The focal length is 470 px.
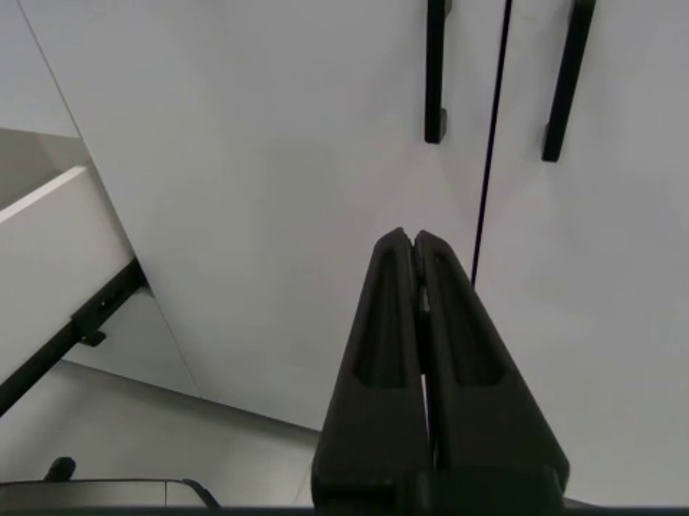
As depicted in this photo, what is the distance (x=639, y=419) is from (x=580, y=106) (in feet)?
1.118

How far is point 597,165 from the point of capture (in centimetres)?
32.0

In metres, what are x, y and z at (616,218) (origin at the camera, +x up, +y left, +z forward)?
(0.030, -0.204, 0.338)

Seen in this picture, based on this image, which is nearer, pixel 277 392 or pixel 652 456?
pixel 652 456

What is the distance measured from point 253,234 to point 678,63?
0.375 metres

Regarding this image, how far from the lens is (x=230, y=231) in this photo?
0.488m

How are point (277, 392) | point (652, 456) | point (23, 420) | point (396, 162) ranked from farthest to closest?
point (23, 420) → point (277, 392) → point (652, 456) → point (396, 162)

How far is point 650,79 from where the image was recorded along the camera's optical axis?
0.277 metres

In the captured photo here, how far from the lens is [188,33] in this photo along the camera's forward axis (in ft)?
1.201

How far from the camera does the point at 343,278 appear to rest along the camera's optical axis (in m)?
0.474

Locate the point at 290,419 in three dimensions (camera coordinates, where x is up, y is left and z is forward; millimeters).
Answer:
(-239, 81, 695)

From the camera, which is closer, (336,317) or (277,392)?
(336,317)

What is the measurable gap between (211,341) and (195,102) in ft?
1.114

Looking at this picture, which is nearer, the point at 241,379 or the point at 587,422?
the point at 587,422

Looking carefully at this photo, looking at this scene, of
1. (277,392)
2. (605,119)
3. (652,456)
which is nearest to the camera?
(605,119)

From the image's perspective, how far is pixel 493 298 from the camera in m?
0.426

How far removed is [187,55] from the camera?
1.241ft

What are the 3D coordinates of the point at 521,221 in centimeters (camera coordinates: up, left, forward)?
(2.9, -14.2, 36.8)

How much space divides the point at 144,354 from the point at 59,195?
315 millimetres

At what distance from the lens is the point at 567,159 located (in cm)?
32.5

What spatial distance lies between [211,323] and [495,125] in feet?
1.415

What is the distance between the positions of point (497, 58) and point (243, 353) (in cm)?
47.6

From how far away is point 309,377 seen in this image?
0.609 metres
